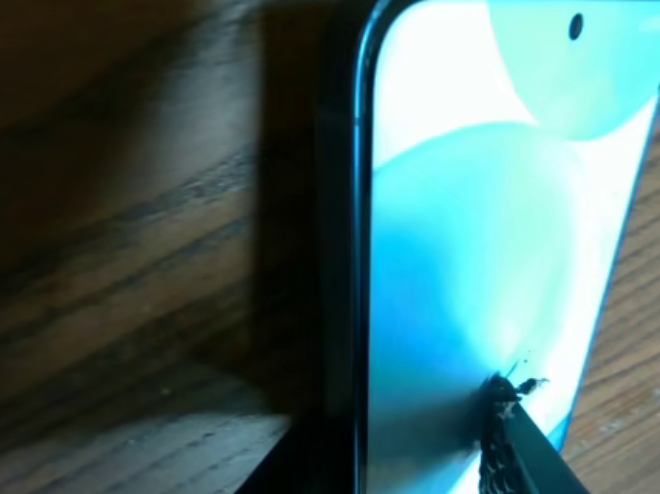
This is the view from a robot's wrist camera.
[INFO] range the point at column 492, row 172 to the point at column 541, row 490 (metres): 0.045
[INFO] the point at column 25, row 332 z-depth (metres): 0.075
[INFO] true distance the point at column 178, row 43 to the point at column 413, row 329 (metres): 0.052
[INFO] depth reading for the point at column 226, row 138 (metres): 0.072
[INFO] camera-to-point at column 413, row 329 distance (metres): 0.079
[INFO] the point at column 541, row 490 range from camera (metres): 0.062
